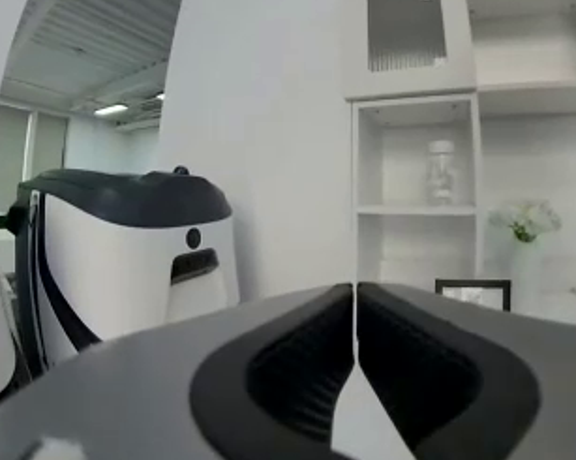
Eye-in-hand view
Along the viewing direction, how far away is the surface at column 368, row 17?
Roughly 1.7ft from the viewpoint.
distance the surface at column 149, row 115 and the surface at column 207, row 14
About 12.7ft, straight-line.
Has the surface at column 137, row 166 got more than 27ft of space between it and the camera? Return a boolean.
false
